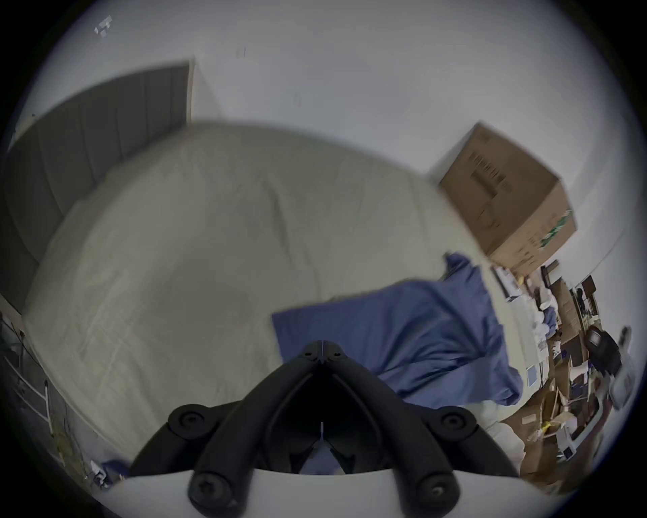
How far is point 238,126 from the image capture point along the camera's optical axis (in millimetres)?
705

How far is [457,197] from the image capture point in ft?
2.738

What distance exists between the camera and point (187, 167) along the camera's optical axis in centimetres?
42.0

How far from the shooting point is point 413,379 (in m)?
0.257

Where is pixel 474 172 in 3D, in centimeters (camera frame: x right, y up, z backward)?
(77.2, 44.8, -71.7)

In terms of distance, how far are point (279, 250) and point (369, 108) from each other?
852 millimetres

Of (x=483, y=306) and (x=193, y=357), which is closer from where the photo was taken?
(x=193, y=357)

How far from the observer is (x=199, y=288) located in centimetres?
24.9

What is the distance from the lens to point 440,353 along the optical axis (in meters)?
0.300

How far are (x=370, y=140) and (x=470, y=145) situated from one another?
0.585 m

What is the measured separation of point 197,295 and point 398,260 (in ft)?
1.307

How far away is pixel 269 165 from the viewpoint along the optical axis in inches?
20.22

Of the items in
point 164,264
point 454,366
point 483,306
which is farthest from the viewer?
point 483,306

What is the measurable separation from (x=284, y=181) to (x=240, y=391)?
472 millimetres

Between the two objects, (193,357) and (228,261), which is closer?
(193,357)

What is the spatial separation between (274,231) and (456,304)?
1.422ft

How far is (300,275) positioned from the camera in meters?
0.316

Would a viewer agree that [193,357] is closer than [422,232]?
Yes

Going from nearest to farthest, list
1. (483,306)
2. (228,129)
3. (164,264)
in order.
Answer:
(164,264), (483,306), (228,129)

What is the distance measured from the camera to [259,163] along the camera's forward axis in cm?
51.3

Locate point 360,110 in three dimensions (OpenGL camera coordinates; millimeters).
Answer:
(175, 713, -721)

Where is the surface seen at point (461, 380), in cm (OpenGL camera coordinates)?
(27.8, -24.5, -26.9)

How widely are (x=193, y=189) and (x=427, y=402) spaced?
0.650m
